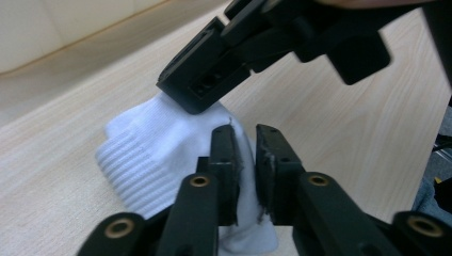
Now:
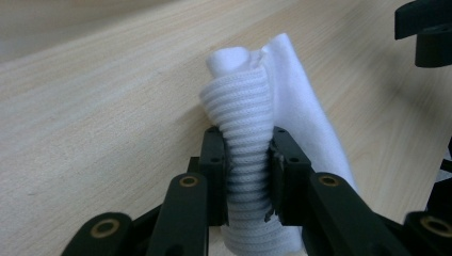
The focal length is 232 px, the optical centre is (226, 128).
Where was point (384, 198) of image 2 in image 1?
[361, 193]
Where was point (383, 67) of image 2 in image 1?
hidden
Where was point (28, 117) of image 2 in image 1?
[17, 165]
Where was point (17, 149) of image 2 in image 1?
[9, 191]
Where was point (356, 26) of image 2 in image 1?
hidden
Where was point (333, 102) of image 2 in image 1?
[294, 109]
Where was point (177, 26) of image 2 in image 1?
[136, 71]
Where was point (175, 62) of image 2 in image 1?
[135, 101]
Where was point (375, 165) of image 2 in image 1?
[348, 162]
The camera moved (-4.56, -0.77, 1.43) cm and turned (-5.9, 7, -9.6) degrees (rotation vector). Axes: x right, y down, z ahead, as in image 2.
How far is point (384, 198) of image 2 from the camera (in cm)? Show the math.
Same point in image 1: (361, 193)
Lens distortion: small
Without the rotation = (361, 193) rotated by (5.9, -7, 9.6) degrees = (313, 182)
Disparity in x = 313 - 384 = -71 px
Pixels from centre = 313 - 226 = 87 px
Depth = (focal length · move right - pixels from centre · move ahead) / disparity = (232 · (-4.56) - 87 · 1.43) / (-71) = (-1057.92 - 124.41) / (-71) = -1182.33 / (-71) = 16.7 cm
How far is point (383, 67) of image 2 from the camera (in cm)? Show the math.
Same point in image 1: hidden, so can't triangulate
Depth by eye ≈ 21.5 cm
